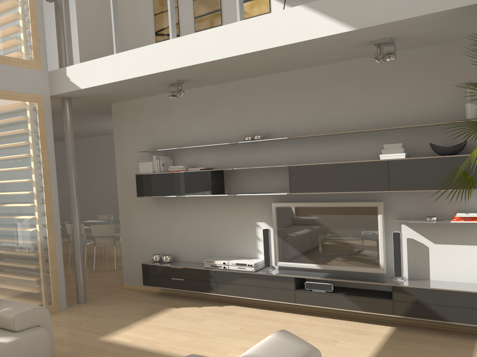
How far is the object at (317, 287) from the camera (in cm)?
499.0
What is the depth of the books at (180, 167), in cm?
598.7
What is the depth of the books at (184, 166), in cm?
599.4
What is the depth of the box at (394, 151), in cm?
454.8
